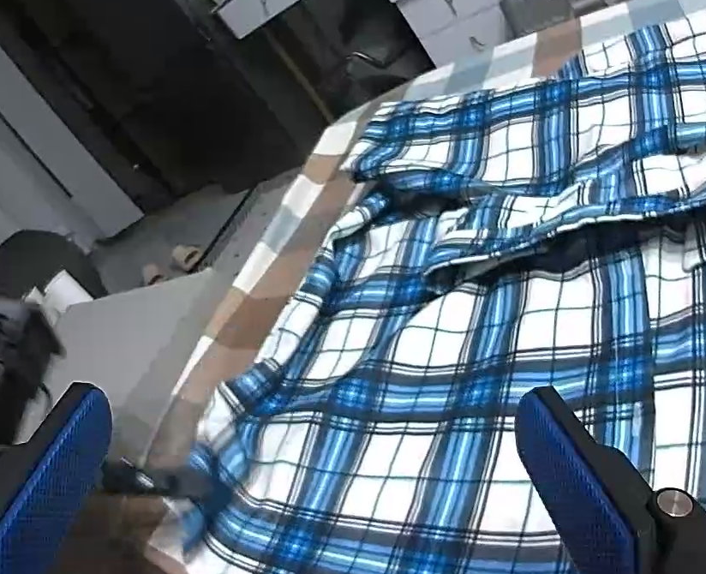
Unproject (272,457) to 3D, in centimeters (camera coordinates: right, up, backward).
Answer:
(-4.4, -9.9, -29.1)

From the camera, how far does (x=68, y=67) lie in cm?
207.3

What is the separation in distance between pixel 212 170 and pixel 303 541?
7.280ft

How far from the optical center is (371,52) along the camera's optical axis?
1732 millimetres

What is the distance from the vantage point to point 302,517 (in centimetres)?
25.2

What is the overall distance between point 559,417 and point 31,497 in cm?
9.9

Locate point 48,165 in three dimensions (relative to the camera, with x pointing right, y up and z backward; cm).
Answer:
(-161.4, 62.0, -242.3)

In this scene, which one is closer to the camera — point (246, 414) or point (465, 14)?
point (246, 414)

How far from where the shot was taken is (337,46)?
182.4cm

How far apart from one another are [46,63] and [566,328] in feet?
8.730

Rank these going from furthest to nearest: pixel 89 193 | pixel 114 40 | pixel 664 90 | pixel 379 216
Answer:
pixel 89 193 > pixel 114 40 > pixel 379 216 > pixel 664 90

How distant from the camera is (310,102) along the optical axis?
1996 millimetres

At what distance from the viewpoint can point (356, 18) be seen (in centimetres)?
170.5

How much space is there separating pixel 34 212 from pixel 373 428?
291.3 centimetres

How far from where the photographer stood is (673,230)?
0.244 metres

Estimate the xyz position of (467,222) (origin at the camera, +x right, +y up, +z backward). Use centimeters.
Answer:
(7.3, 4.0, -32.9)

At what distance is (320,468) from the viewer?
270mm

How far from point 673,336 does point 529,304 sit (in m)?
0.083

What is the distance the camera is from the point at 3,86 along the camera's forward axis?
2182 millimetres

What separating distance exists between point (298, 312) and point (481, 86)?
33.1cm

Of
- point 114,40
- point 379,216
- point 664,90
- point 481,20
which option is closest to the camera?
point 664,90

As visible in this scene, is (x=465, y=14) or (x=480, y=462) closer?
(x=480, y=462)
